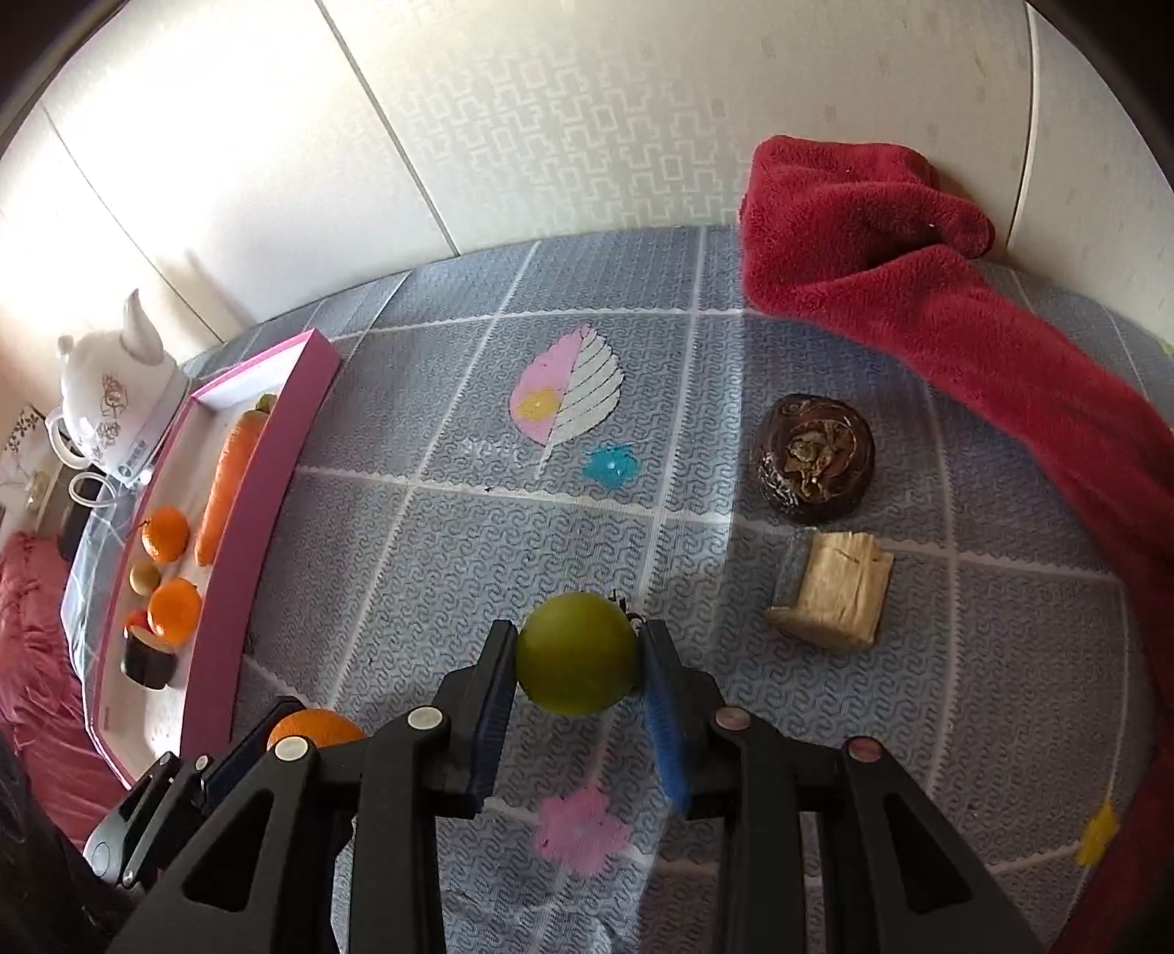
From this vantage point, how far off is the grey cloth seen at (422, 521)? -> 17.4 cm.
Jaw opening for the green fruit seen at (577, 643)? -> 3.0 cm.
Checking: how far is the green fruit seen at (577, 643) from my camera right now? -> 10.2 cm.
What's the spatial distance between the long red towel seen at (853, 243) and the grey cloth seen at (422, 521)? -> 20.2 cm.
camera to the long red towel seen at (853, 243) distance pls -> 12.2 cm.
